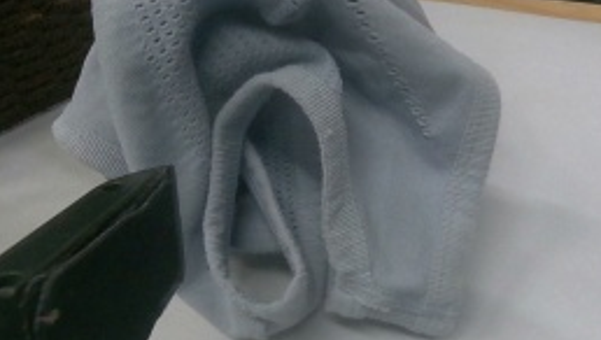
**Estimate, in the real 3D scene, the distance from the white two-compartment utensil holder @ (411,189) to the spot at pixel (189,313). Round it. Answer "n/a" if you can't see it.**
n/a

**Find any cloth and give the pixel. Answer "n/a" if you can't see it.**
(315,112)

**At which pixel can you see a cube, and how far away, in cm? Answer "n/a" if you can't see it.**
n/a

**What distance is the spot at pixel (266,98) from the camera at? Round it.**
17 cm

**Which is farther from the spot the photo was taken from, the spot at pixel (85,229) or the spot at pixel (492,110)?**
The spot at pixel (492,110)

